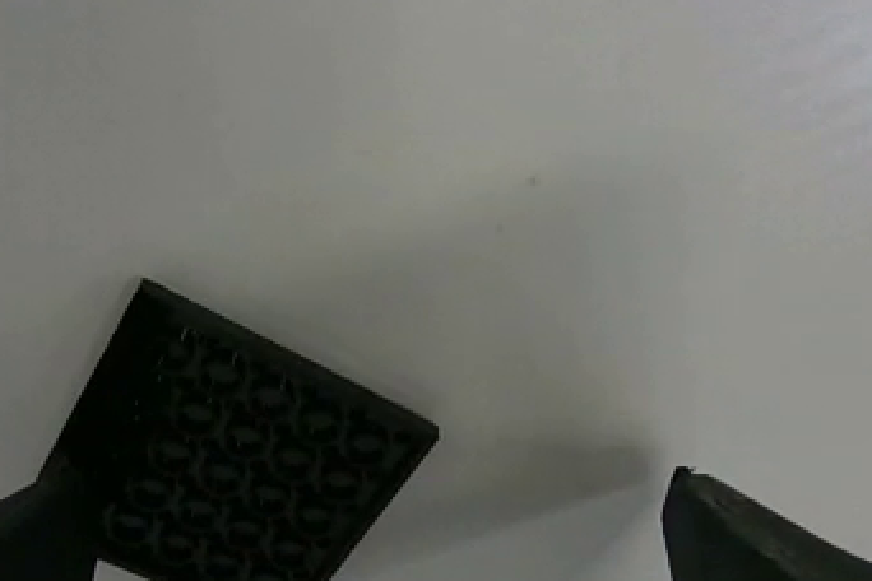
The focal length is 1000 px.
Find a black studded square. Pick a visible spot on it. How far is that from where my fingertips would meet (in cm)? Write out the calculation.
Where the fingertips would meet: at (377, 500), depth ≈ 14.9 cm
Black studded square: at (240, 465), depth ≈ 15.2 cm
Forward = object depth − fingertip depth = 15.2 − 14.9 = 0.3 cm
Right of the fingertips ≈ -2.1 cm
Down from the fingertips ≈ -0.5 cm
Total distance = √(forward² + right² + down²) = √(0.3² + (-2.1)² + (-0.5)²) = 2.2 cm
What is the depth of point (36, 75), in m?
0.123
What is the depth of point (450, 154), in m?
0.130
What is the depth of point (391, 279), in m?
0.139
